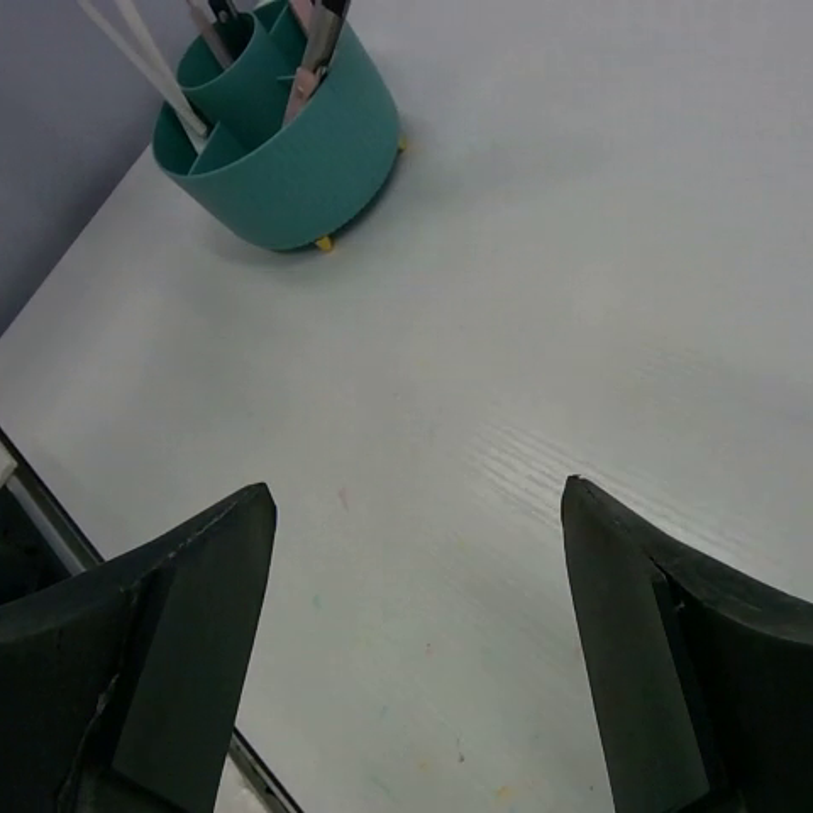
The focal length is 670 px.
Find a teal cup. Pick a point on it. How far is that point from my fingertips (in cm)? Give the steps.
Where the fingertips would meet: at (416, 498), depth ≈ 14.9 cm
Teal cup: at (285, 187), depth ≈ 39.5 cm
Forward = object depth − fingertip depth = 39.5 − 14.9 = 24.6 cm
Right of the fingertips ≈ -8.7 cm
Down from the fingertips ≈ -15.2 cm
Total distance = √(forward² + right² + down²) = √(24.6² + (-8.7)² + (-15.2)²) = 30.2 cm
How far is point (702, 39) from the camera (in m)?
0.390
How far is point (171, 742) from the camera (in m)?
0.093
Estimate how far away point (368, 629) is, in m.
0.327
